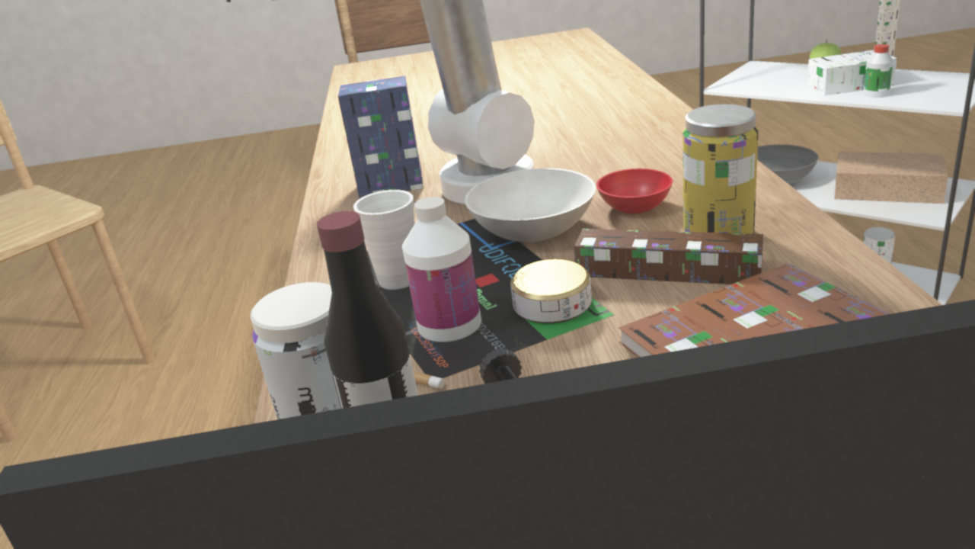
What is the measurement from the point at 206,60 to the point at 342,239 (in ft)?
12.33

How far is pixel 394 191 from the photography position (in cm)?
94.0

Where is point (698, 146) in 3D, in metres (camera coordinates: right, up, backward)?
(0.233, 0.142, -0.880)

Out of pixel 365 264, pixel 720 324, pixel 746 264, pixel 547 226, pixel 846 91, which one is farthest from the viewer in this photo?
pixel 846 91

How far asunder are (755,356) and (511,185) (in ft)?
2.44

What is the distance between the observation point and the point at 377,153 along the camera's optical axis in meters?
1.18

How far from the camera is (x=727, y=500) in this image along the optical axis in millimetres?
396

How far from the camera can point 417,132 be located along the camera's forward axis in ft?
4.83

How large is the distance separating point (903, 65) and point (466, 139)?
345.1 cm

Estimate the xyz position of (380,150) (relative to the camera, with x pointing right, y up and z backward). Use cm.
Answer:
(-15.9, 18.3, -118.1)

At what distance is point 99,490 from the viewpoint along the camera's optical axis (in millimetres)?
348

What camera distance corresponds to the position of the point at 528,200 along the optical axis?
1.08 meters

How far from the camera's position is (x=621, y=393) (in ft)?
1.17

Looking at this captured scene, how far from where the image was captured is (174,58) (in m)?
3.90

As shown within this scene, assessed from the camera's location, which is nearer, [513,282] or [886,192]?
[513,282]

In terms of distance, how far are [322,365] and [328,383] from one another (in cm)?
1.8

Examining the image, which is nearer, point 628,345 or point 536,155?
point 628,345
